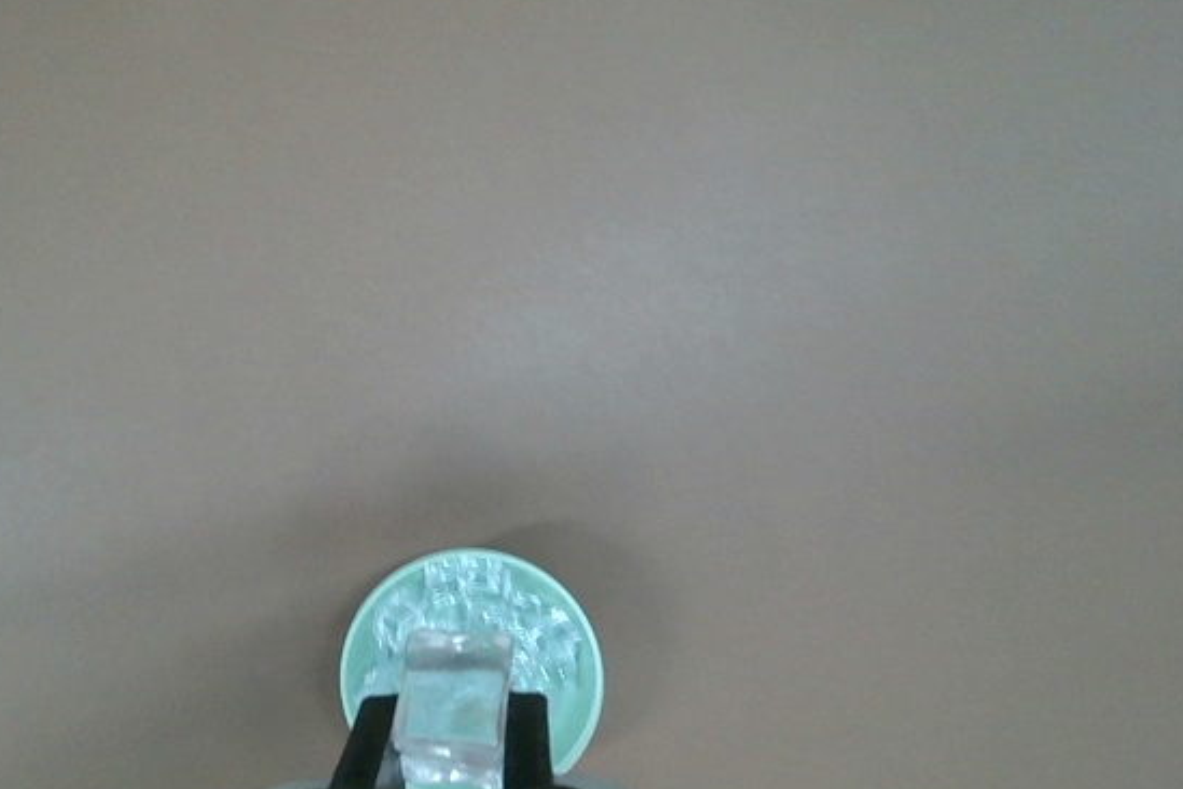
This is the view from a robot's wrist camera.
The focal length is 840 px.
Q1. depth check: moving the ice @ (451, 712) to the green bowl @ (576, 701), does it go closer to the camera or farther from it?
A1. farther

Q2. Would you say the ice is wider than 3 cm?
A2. no

